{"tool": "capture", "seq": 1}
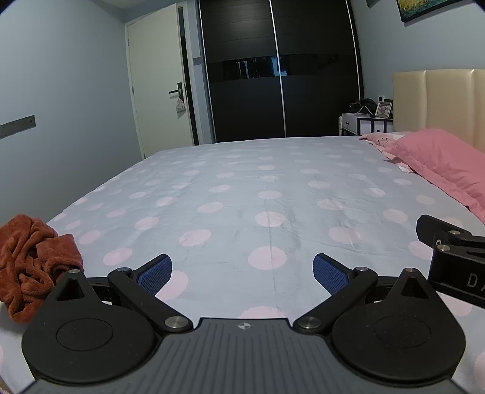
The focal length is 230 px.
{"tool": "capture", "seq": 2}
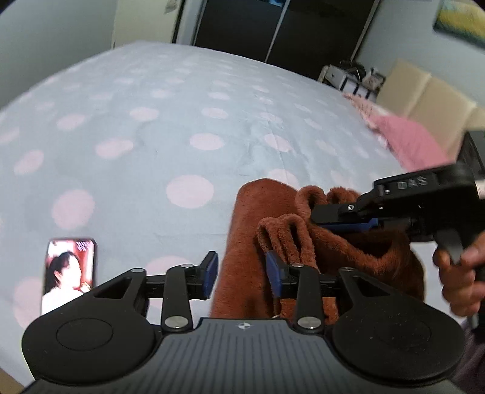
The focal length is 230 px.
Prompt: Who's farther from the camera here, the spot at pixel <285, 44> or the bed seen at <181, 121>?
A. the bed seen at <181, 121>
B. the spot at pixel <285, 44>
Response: B.

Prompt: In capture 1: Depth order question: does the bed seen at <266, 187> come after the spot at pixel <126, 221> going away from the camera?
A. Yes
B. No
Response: A.

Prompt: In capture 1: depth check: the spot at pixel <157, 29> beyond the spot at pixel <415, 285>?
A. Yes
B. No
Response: A.

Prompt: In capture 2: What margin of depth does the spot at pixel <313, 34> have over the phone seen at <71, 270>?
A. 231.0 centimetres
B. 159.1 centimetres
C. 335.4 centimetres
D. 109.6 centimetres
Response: B.

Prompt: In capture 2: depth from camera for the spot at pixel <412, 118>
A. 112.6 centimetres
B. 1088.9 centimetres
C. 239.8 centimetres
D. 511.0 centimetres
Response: A.

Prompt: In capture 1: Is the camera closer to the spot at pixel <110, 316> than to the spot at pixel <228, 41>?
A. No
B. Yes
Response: B.

